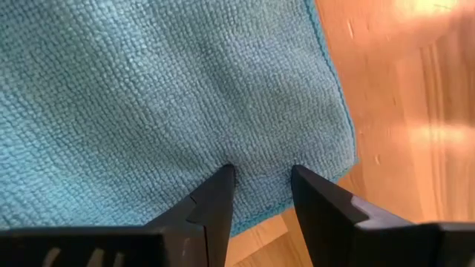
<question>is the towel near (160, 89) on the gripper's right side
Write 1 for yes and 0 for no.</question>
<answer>0</answer>
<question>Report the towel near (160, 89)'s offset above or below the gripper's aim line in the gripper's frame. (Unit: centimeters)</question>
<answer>4.0 centimetres up.</answer>
